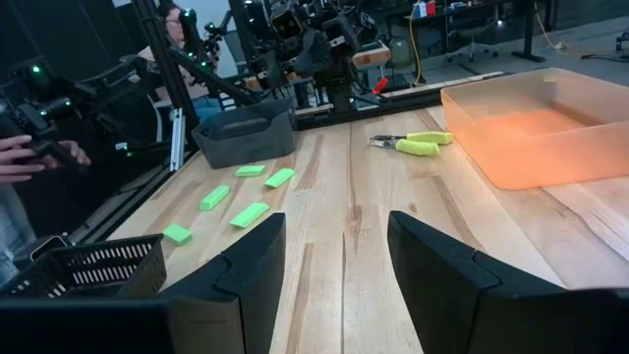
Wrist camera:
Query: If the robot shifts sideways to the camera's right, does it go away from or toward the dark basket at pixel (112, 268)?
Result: away from
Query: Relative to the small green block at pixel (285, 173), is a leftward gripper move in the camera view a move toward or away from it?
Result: toward
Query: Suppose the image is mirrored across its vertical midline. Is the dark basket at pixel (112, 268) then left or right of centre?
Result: right
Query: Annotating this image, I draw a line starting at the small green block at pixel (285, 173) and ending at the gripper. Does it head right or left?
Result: right
